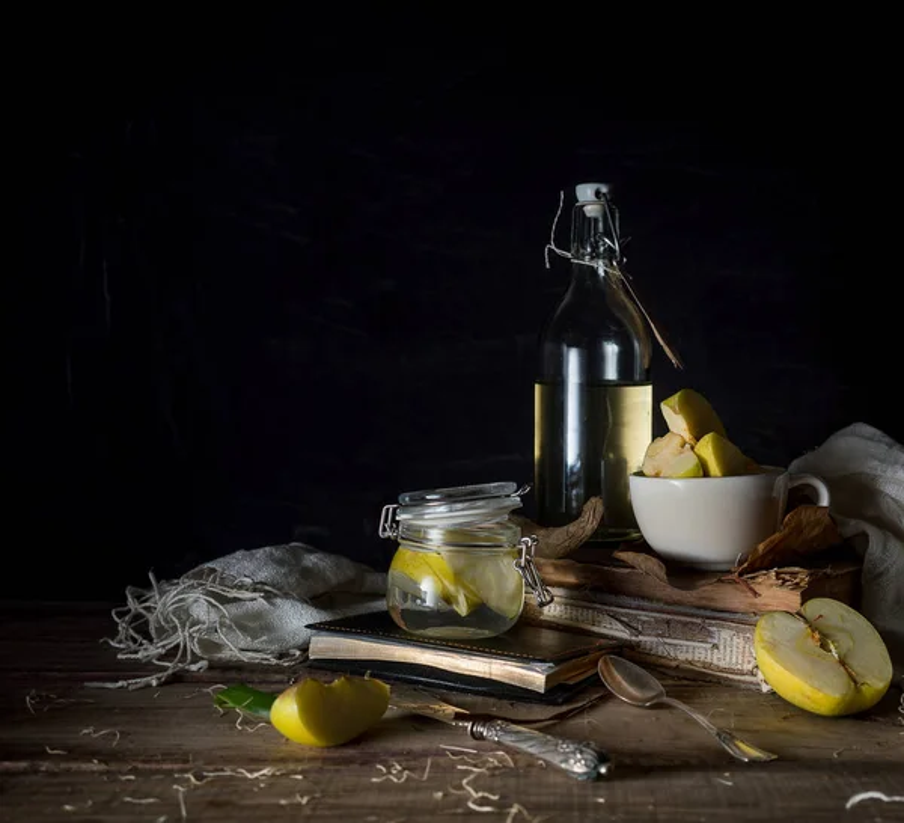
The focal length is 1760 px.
<question>If I set the old book located at column 702, row 582 beside the glass bottle with swing top, which one is bigger?</question>
<answer>glass bottle with swing top</answer>
<question>At what distance from the camera does the silver knife appear? Use inches. A rough figure will do. Just the number.</question>
<answer>42</answer>
<question>The glass bottle with swing top — how wide is it in reality? Use inches. A rough figure will do. Just the number.</question>
<answer>3</answer>
<question>What's the as-the-crow-flies distance from the old book located at column 702, row 582 to the glass bottle with swing top located at column 591, row 382? Use inches. A rough figure will do. Just the number.</question>
<answer>8</answer>
